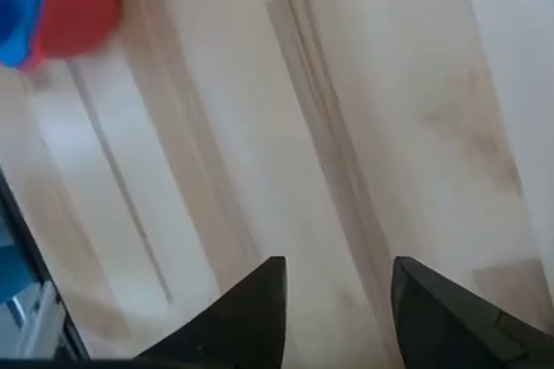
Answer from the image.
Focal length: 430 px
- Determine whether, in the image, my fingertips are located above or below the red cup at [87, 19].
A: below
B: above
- A
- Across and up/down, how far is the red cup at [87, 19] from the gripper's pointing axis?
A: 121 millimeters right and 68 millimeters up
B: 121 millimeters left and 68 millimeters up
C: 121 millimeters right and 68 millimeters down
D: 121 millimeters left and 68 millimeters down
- B
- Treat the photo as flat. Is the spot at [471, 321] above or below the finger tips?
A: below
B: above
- A
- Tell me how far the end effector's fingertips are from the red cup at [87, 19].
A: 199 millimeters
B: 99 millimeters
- A
